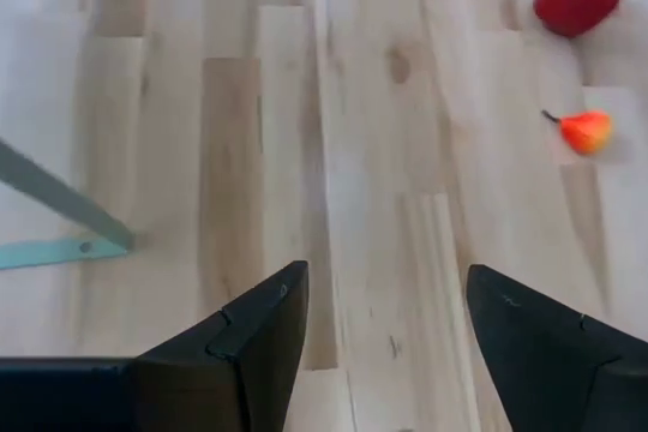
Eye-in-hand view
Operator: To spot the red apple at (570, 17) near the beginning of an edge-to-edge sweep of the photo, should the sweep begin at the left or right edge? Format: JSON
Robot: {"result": "right"}
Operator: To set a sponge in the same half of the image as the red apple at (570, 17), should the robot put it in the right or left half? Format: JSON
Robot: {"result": "right"}
